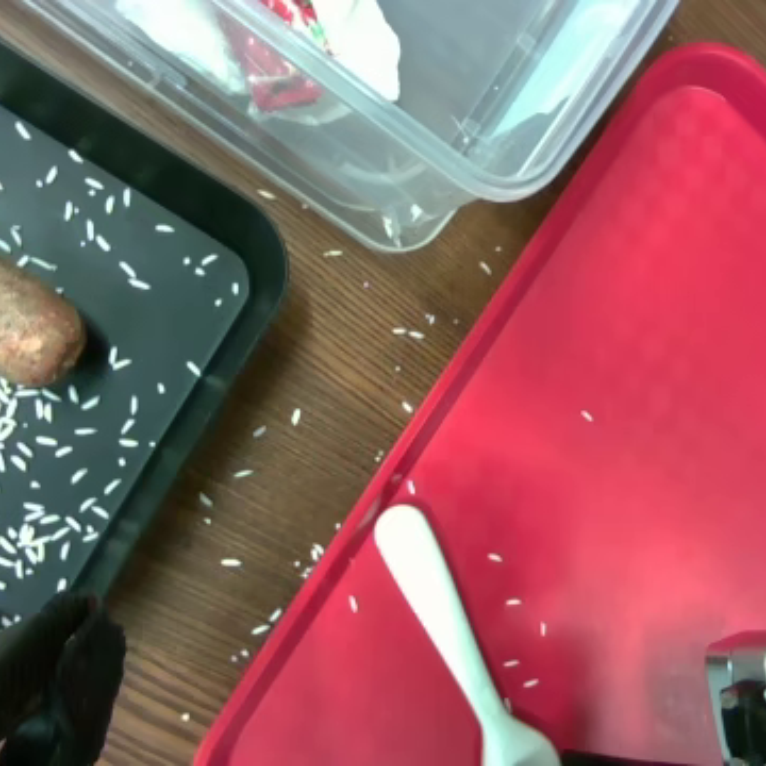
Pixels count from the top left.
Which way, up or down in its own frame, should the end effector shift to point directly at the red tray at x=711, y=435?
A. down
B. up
A.

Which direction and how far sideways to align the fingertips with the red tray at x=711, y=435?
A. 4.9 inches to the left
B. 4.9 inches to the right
B.

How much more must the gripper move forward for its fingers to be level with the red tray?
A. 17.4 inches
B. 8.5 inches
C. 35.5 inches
B.

